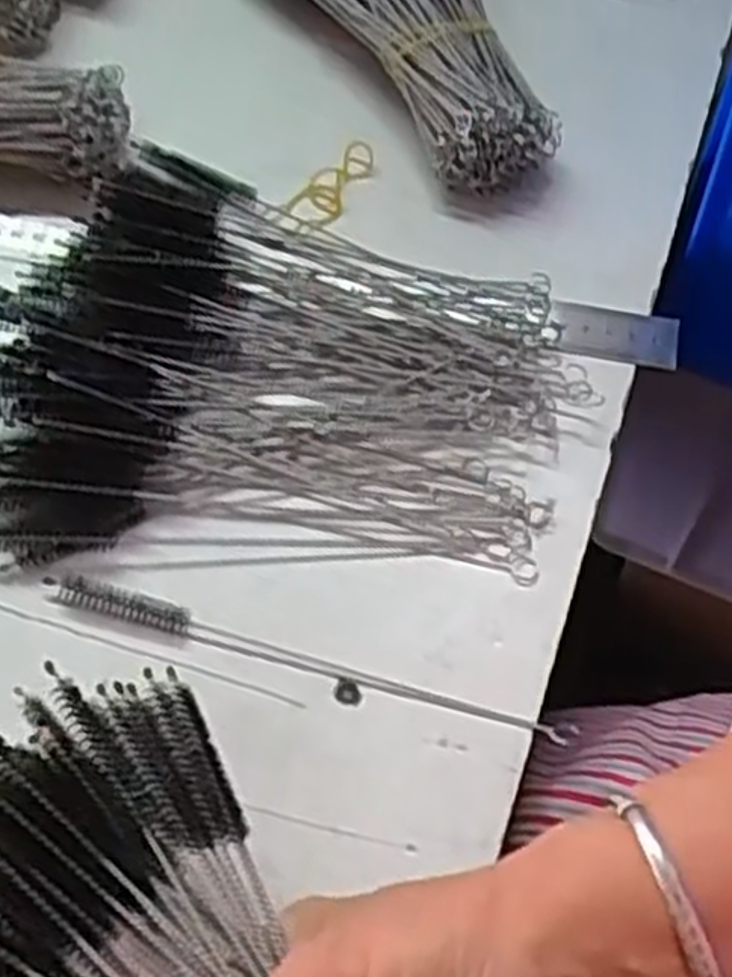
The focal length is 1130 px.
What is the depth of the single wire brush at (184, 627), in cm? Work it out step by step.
Edges: (44, 583), (573, 739)
Real size across the view: about 19.6 cm
Size in pixels = sqrt((573 - 44)^2 + (739 - 583)^2) = 552 px
Depth = focal length * real size / size in pixels = 1130 * 19.6 / 552 = 40.1 cm
